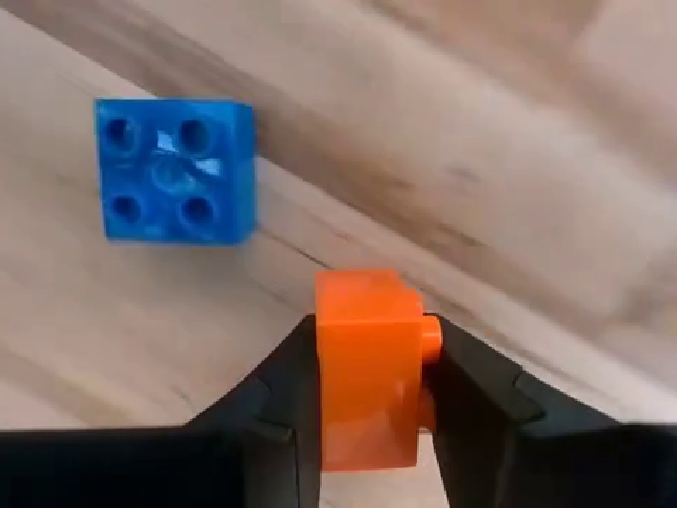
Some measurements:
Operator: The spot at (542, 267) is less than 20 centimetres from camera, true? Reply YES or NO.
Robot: YES
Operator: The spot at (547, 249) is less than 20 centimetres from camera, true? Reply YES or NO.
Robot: YES
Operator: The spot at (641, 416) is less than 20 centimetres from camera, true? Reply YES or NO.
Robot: YES
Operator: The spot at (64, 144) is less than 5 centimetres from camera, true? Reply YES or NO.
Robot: NO
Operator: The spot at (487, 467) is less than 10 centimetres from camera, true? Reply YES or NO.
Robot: YES
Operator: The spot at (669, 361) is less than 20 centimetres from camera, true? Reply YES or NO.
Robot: YES
